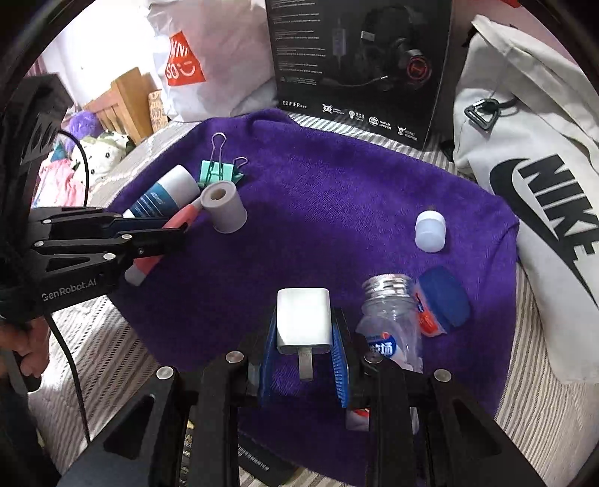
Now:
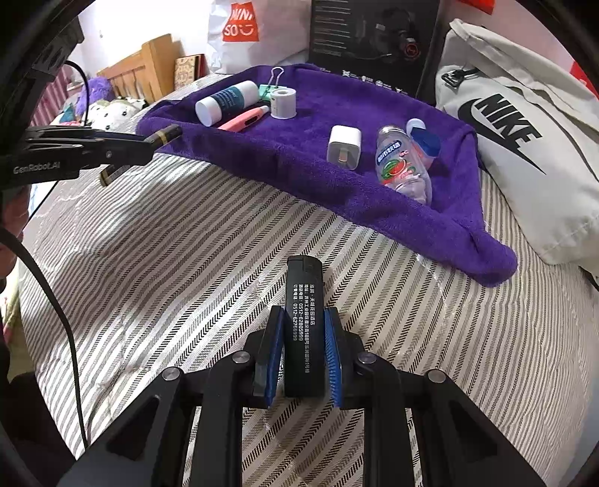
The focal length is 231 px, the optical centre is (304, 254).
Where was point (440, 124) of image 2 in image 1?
[466, 208]
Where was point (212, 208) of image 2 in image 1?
hidden
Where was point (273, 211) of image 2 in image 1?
hidden
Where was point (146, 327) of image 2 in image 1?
out of view
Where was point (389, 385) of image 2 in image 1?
on the gripper
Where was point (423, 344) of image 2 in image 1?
out of view
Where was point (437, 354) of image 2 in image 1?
out of view
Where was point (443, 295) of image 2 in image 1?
out of view
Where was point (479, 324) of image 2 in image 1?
out of view
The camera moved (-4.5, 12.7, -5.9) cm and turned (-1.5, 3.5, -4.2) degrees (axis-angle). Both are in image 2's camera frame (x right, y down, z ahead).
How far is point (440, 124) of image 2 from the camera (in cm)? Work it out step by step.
Same point in image 1: (466, 208)
Lens distortion: too large to triangulate
Depth ≈ 21.2 cm
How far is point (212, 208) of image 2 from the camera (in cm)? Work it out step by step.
Same point in image 1: hidden, so can't triangulate
Depth ≈ 16.6 cm
